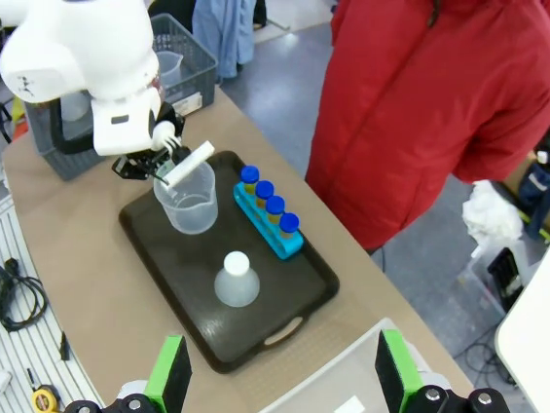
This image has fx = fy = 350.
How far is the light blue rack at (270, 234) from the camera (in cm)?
68.4
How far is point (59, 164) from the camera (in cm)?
64.9
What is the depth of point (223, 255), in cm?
68.0
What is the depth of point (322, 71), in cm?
223.8
